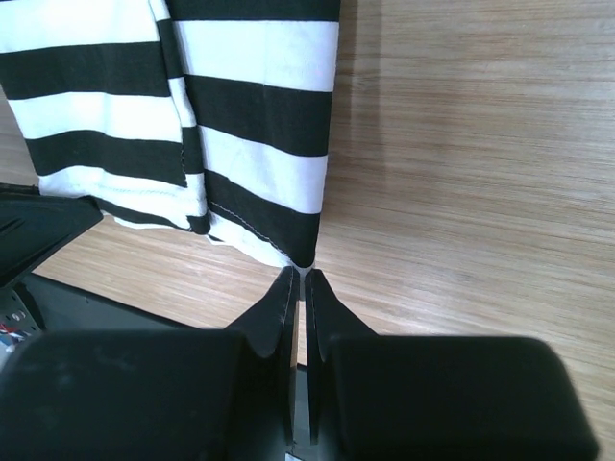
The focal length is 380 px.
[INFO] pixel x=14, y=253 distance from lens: 200mm
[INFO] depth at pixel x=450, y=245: 146mm
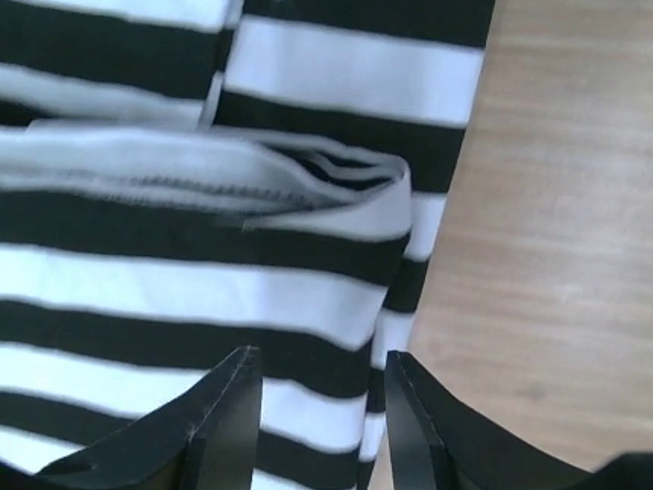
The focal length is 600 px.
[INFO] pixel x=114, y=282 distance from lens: 187mm
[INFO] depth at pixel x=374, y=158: 167mm
